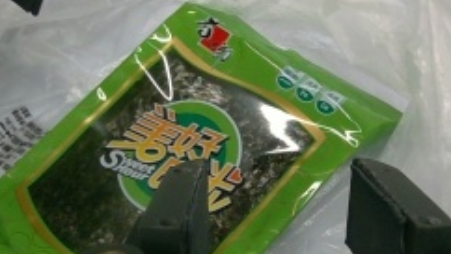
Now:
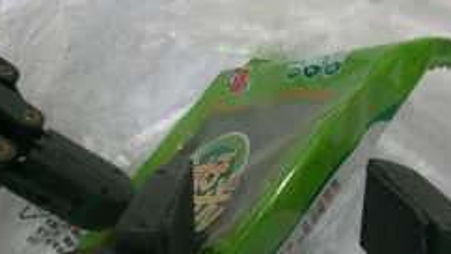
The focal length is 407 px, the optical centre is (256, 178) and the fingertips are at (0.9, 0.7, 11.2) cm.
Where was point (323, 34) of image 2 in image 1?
out of view
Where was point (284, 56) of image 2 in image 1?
[240, 11]
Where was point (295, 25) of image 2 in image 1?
out of view
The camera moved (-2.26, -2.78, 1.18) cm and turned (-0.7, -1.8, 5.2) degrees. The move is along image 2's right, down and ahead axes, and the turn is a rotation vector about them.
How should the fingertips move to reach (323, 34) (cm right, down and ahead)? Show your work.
In image 1: out of view, so can't triangulate
Depth: about 17.9 cm
Right of the camera = (x - centre x) * depth / focal length = (323 - 256) * 17.9 / 407 = 2.9 cm
Down from the camera = (y - centre y) * depth / focal length = (34 - 178) * 17.9 / 407 = -6.3 cm
Offset = (right, down, depth) - fingertips = (2.9, -6.3, 17.9) - (0.9, 0.7, 11.2) = (2.0, -7.0, 6.7) cm
Would closing now pinch that exact spot? no
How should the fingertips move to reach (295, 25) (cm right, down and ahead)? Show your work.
In image 1: out of view, so can't triangulate
Depth: about 18.0 cm
Right of the camera = (x - centre x) * depth / focal length = (295 - 256) * 18.0 / 407 = 1.7 cm
Down from the camera = (y - centre y) * depth / focal length = (25 - 178) * 18.0 / 407 = -6.8 cm
Offset = (right, down, depth) - fingertips = (1.7, -6.8, 18.0) - (0.9, 0.7, 11.2) = (0.8, -7.5, 6.8) cm
Would closing now pinch that exact spot? no
